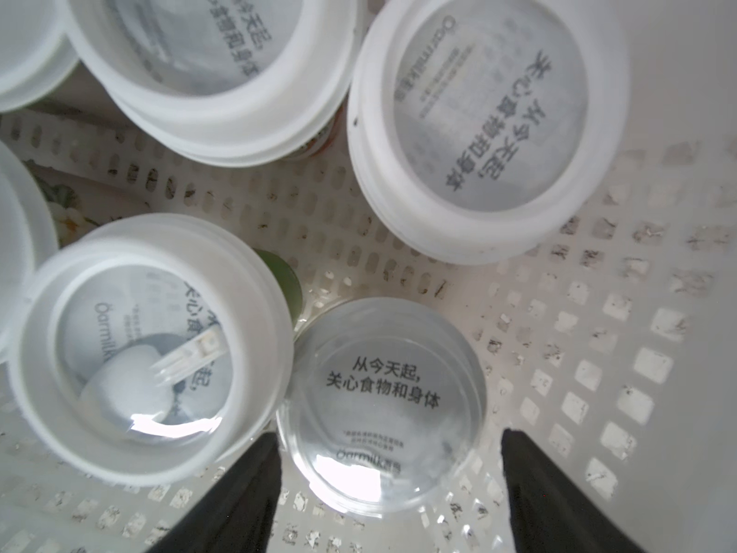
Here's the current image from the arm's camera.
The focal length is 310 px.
Question: Suppose you stand behind the camera facing the same way. Which shoulder, left or right, is the lid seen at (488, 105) farther from?
Answer: left

Question: Which side of the image has the white basket seen at (682, 269) in it, left or right?
Answer: right

Question: If this photo were rotated 360 degrees, which side would the lid be on, left or right?
Answer: right

